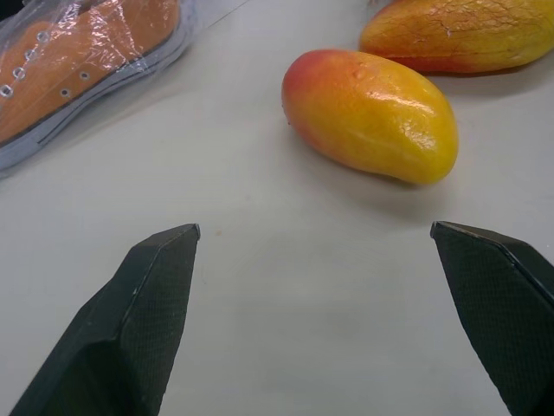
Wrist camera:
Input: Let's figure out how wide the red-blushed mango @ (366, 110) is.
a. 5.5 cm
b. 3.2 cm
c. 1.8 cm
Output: a
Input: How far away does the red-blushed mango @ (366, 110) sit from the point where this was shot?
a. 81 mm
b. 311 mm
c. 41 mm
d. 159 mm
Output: d
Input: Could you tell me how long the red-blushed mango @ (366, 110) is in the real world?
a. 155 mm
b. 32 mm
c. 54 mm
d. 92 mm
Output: d
